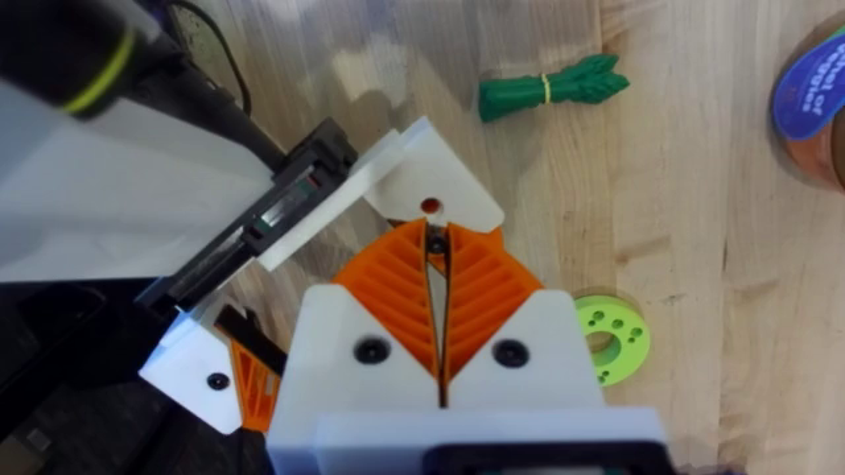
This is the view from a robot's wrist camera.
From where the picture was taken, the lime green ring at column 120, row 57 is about 81 millimeters away.
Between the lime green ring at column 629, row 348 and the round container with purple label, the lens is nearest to the round container with purple label.
